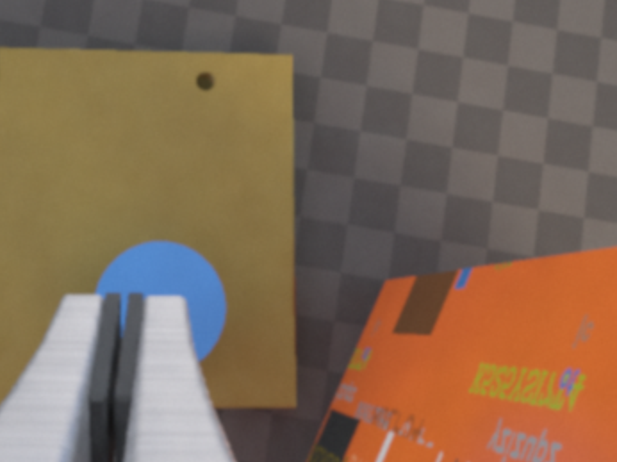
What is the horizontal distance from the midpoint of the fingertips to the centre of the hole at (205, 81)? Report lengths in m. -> 0.082
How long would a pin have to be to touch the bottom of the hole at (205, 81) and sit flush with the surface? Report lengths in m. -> 0.008
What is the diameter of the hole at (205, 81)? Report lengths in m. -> 0.006
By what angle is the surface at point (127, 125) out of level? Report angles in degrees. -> 0
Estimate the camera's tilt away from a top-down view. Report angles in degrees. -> 12
